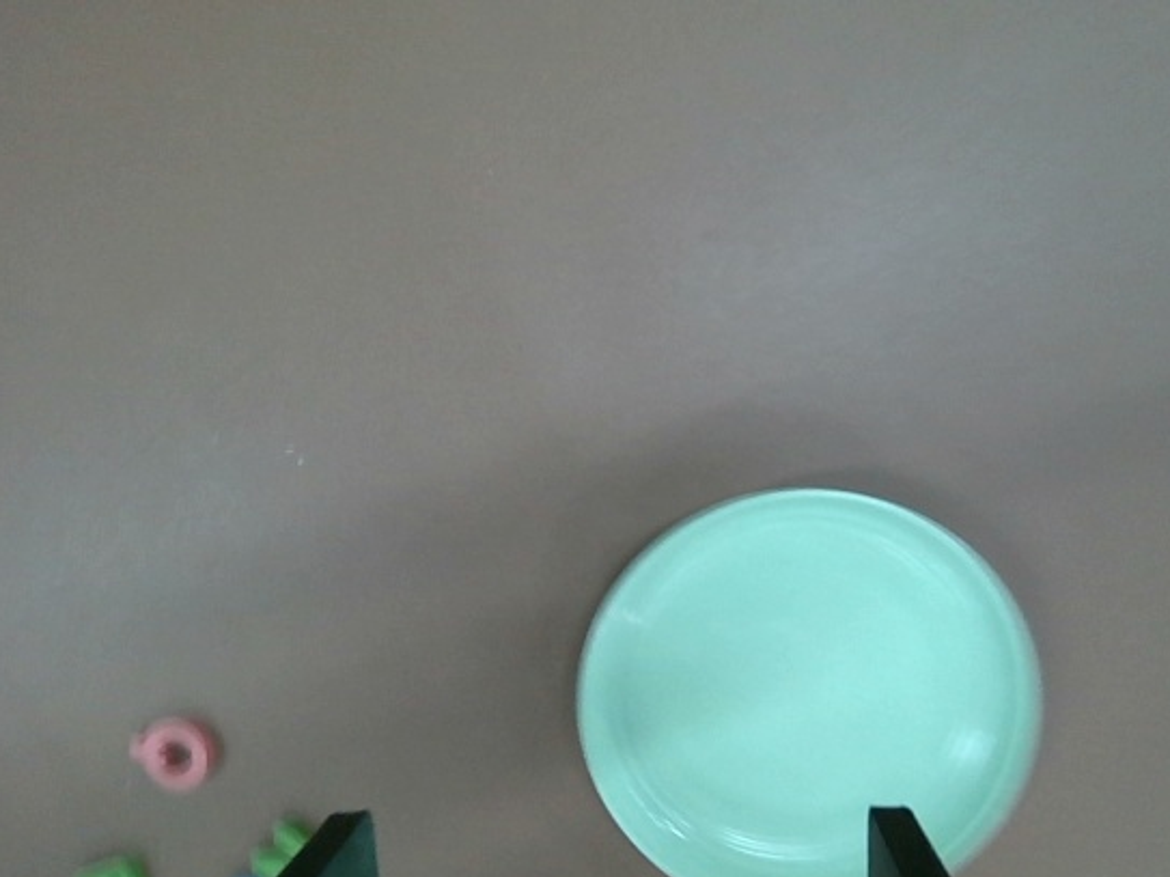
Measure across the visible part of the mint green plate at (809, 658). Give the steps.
Real span: about 19.7 cm
Edges: (602, 795), (1012, 604)
Span in pixels = sqrt((1012 - 602)^2 + (795 - 604)^2) = 452 px
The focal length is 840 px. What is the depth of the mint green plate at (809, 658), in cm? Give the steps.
Distance from the camera = focal length * real span / span in pixels = 840 * 19.7 / 452 = 36.6 cm
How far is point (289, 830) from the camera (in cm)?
41.1
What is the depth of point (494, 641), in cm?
39.0
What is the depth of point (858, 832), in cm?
39.3
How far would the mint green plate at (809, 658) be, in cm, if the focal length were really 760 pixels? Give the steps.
Distance from the camera = focal length * real span / span in pixels = 760 * 19.7 / 452 = 33.1 cm
